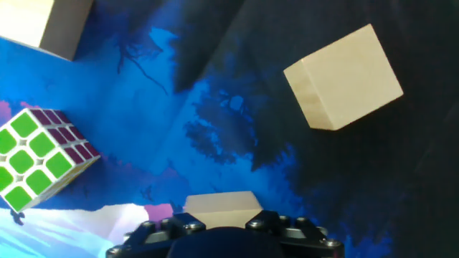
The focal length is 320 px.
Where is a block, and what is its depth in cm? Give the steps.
Position in the image: (343, 82)
Edge pixels: (299, 104), (387, 60)
Apparent size = √((387 - 299)² + (104 - 60)²) = 98 px
Physical size ≈ 7.9 cm
Distance from the camera = focal length × physical size / apparent size = 320 × 7.9 / 98 = 25.8 cm
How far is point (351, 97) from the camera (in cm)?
24.0
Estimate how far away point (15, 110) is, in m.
0.282
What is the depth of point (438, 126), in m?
0.307
